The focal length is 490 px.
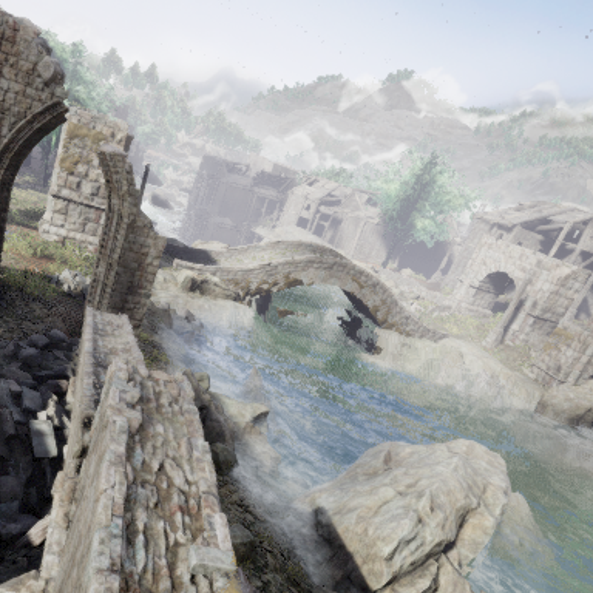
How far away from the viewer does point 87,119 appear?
21.4 meters

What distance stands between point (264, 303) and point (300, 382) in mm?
8108

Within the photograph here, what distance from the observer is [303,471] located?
1395 centimetres

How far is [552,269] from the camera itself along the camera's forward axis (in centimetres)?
3648

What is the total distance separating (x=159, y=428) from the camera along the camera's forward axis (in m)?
4.05

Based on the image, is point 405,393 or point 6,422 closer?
point 6,422

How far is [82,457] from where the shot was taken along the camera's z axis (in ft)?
15.7

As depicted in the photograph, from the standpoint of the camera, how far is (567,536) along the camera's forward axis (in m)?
18.3

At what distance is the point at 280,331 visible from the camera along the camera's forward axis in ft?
98.8

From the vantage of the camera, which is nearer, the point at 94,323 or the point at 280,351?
the point at 94,323

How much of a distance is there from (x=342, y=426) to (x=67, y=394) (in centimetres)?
1378

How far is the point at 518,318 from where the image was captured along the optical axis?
1469 inches

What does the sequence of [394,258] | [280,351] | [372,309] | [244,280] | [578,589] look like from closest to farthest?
[578,589] → [280,351] → [244,280] → [372,309] → [394,258]

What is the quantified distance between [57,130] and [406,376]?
100ft

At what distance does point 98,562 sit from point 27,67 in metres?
12.4

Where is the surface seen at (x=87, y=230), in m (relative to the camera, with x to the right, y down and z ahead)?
(-10.08, -3.12, 22.85)

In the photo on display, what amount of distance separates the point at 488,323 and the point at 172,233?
31569mm

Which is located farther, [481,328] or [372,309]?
[481,328]

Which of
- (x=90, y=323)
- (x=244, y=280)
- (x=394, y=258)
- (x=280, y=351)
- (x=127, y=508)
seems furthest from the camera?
(x=394, y=258)

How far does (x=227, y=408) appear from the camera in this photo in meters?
14.6

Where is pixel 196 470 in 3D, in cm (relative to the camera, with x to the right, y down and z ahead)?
(-76, 133, 359)

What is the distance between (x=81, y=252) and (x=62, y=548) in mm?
20609

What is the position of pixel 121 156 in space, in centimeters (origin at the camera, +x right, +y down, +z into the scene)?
(-458, -359, 1266)
